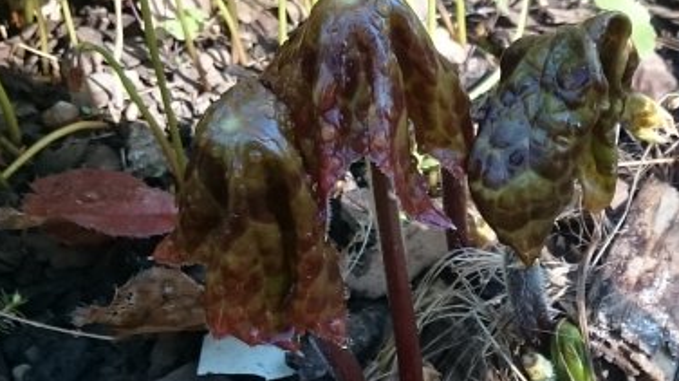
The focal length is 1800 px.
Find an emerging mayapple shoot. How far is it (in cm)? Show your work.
Position in the image: (551, 129)
Edge pixels: (502, 242), (602, 13)
Apparent size = √((602 - 502)² + (242 - 13)²) = 250 px
True size ≈ 7.0 cm
Distance from the camera = focal length × true size / apparent size = 1800 × 7.0 / 250 = 50.4 cm
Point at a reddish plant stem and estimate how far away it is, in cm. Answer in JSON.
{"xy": [399, 307], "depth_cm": 55.5}
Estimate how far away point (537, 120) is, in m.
0.504
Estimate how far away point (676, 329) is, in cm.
62.6
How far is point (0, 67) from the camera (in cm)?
71.8
